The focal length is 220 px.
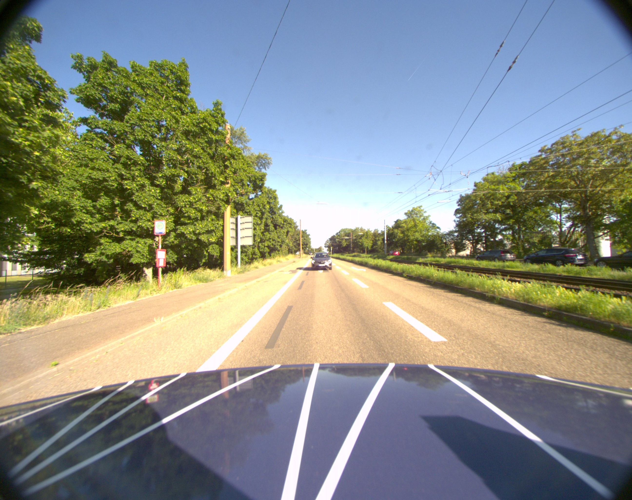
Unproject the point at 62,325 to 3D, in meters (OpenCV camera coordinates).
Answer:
(-6.39, 1.82, 5.57)

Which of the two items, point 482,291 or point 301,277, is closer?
point 482,291

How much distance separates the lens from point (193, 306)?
24.0 feet

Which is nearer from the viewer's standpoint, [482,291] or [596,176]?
[482,291]

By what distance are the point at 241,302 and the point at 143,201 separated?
278 inches

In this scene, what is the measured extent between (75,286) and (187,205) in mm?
21893

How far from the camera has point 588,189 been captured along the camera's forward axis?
21.7 meters

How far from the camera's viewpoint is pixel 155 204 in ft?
35.8

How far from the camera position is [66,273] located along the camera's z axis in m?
18.8

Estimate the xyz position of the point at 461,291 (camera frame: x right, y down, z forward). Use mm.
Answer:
(5017, 1353, 7738)

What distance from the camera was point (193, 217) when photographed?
1186cm

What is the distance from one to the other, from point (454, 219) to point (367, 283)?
33451 millimetres

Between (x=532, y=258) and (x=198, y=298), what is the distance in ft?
91.8

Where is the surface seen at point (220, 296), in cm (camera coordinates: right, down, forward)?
(-392, 175, 896)

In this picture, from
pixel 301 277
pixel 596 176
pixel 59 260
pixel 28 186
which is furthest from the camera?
pixel 596 176

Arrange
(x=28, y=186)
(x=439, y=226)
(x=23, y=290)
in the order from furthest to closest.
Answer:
(x=439, y=226) → (x=23, y=290) → (x=28, y=186)

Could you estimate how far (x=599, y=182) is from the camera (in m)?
22.2

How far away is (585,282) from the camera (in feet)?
32.3

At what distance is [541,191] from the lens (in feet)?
80.8

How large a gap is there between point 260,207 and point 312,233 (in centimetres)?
4842

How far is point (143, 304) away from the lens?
7.70 meters

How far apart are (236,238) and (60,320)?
1442 centimetres

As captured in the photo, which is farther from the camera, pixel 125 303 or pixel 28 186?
pixel 125 303
